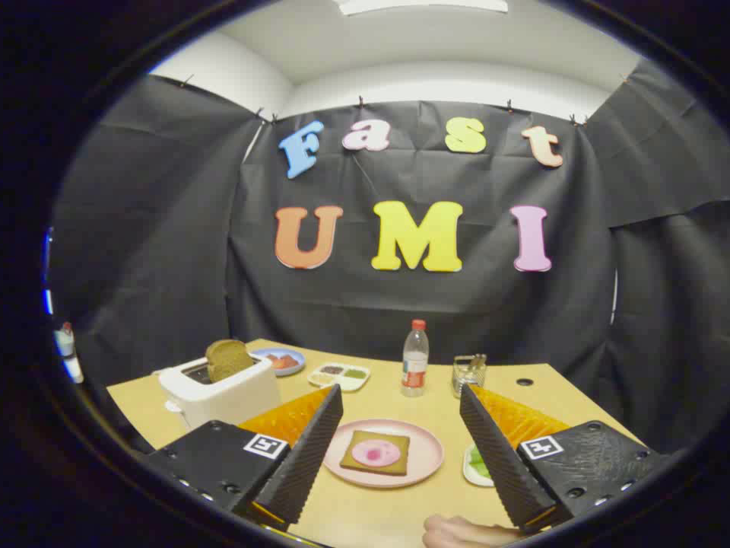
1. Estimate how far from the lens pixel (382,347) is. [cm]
95.9 centimetres
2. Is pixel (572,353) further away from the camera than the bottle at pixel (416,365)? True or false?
true
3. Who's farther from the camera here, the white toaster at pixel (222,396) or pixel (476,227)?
pixel (476,227)
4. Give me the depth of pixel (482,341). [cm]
88.2 centimetres
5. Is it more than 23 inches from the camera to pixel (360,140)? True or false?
true
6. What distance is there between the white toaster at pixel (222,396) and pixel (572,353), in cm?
120.9 centimetres
